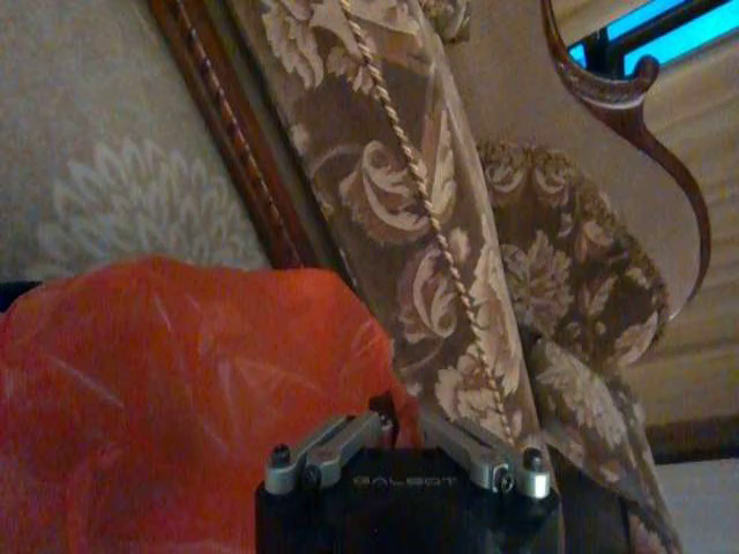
Using depth, how far is the point at x=449, y=347 from the point at x=693, y=315? Reply in plain English.
About 225.9cm, straight-line.
Estimate how far from the lens the point at x=86, y=53 is. Reply in plain English.
The depth is 59.9cm.
How far is the point at x=449, y=347 from where the picture was taken? Reply in plain English.
It's 67.1cm away.
Kindly provide the distance between the point at x=450, y=140 and the point at x=86, y=53. Reply in plain English.
roughly 59.6cm
At what distance from the camera does the point at x=450, y=140 appear? Reply in plain English.
61.8cm or so.
How far does the point at x=654, y=331 lie from the point of view of this shot? Reply in plain English.
Roughly 133.6cm.
How much is the distance from the point at x=654, y=331 to the point at x=680, y=268? Reply in plain English.
That's roughly 26.8cm.
